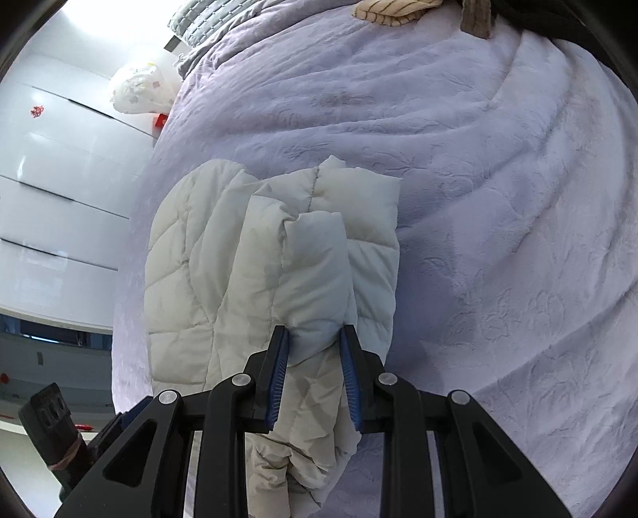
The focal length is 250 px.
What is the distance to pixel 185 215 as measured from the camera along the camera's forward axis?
0.17 meters

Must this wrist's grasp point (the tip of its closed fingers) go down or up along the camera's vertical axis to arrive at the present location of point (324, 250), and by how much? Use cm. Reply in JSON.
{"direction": "up", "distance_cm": 4.9}

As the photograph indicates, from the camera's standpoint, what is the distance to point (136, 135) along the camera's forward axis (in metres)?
1.45

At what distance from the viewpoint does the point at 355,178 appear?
148 mm

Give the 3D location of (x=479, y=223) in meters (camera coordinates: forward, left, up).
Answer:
(0.137, -0.111, 0.035)

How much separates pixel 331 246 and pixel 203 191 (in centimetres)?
11.7

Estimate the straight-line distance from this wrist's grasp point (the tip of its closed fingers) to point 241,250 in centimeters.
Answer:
6.6

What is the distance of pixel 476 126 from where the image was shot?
143 millimetres

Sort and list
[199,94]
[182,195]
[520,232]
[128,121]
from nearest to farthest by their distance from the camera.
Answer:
[520,232] < [182,195] < [199,94] < [128,121]

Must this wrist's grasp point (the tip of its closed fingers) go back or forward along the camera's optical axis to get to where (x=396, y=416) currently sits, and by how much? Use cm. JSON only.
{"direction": "back", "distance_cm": 6.9}

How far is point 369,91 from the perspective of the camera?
0.677 ft

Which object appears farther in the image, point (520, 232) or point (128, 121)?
point (128, 121)

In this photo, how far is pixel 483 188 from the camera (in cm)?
13.7

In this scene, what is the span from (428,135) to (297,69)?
272 millimetres

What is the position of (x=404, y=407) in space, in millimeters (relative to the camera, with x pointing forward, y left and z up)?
(63, -27, -39)

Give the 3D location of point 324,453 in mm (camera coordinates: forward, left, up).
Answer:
(122, -7, -107)

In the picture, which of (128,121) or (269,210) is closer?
(269,210)

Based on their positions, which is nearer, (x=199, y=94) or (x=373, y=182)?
(x=373, y=182)

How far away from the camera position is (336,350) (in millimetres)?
126

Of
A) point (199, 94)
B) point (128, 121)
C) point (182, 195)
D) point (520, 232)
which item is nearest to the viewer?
point (520, 232)

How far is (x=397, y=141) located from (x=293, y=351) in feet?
0.60

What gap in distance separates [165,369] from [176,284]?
0.229ft

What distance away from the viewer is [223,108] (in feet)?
1.31

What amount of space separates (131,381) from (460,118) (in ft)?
2.31

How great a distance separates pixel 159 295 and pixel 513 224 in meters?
0.27

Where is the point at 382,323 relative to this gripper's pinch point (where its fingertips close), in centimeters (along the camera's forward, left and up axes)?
(0.6, -3.8, 1.0)

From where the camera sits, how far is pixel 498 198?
5.10 inches
